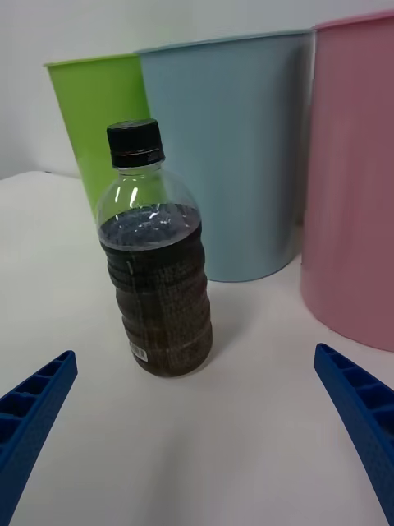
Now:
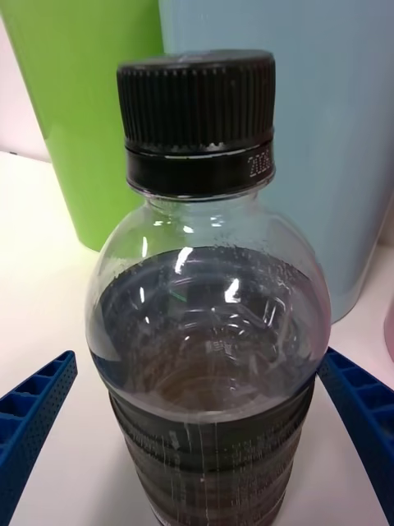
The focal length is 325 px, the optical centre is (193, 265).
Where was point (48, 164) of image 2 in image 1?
[77, 180]
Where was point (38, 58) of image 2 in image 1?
[74, 110]
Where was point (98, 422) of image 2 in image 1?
[106, 327]
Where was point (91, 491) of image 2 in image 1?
[100, 357]
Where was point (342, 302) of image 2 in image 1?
[270, 261]
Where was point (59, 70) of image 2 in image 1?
[86, 116]
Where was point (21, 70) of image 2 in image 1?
[63, 116]
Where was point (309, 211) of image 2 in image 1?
[229, 196]
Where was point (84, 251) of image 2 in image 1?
hidden
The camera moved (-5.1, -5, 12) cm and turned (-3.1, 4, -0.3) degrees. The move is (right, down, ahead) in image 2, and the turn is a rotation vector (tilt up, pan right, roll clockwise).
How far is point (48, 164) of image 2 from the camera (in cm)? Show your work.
Same point in image 1: (77, 180)
Lens distortion: small
Corrected for the turn = (77, 180) rotated by (3.1, -4, 0.3) degrees = (49, 158)
Shift in y = 158 - 164 = -6 px, too small to triangulate
Estimated depth ≈ 58.4 cm
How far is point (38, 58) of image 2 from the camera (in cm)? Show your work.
Same point in image 1: (74, 110)
Lens distortion: small
Corrected for the turn = (74, 110) rotated by (3.1, -4, 0.3) degrees = (45, 82)
Shift in y = 82 - 58 = 24 px
Pixels from centre = 82 - 265 = -183 px
Depth = (focal length * move down - pixels from centre * move ahead) / shift = (325 * (-5) - (-183) * 12) / 24 = (-1625 - (-2196)) / 24 = 571 / 24 = 23.8 cm
